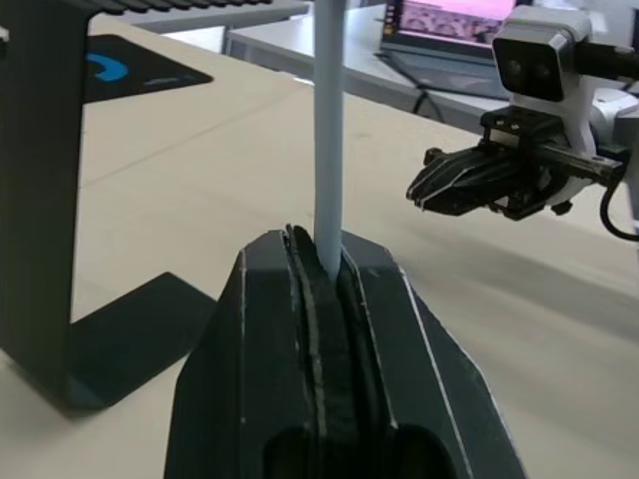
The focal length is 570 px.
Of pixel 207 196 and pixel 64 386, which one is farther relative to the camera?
pixel 207 196

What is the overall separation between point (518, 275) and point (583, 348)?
0.075 m

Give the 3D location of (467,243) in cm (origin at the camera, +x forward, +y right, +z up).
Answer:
(45.3, 11.3, -0.3)

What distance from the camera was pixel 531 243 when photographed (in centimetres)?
48.5

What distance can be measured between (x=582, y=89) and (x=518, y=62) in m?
0.042

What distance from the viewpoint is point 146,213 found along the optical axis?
392 millimetres

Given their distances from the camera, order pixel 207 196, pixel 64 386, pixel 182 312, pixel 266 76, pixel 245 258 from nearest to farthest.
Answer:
pixel 245 258
pixel 64 386
pixel 182 312
pixel 207 196
pixel 266 76

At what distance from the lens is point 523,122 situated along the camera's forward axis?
34.5 cm

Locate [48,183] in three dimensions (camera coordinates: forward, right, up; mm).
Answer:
(176, -89, 18)

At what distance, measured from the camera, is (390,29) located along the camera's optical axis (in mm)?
1303

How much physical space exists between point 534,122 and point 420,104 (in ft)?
2.507

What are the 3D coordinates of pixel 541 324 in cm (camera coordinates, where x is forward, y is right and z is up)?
(37.9, 14.1, -5.4)

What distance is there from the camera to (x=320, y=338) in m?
0.067

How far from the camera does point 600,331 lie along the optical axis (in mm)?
393

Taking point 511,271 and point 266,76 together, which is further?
point 266,76

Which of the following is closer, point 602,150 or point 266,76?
point 602,150

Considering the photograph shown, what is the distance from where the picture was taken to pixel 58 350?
0.206m

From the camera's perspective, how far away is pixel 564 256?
48.2 cm

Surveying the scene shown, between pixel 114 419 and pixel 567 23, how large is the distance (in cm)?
31.4

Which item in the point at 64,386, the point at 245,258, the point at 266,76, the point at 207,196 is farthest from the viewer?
the point at 266,76

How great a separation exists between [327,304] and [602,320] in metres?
0.388

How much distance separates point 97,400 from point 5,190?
0.104 metres

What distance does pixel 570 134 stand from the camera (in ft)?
1.150
